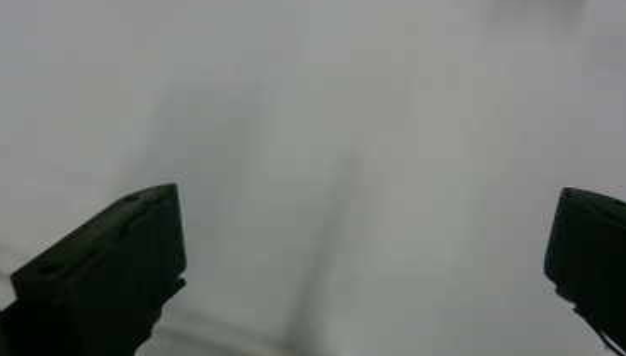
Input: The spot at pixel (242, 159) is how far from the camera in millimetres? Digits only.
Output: 226
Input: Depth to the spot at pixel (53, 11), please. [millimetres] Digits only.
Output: 251
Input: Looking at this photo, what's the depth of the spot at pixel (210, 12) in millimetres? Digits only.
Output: 254
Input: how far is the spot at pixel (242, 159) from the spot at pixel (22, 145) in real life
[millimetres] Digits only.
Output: 129
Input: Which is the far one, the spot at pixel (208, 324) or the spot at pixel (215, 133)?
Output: spot at pixel (215, 133)
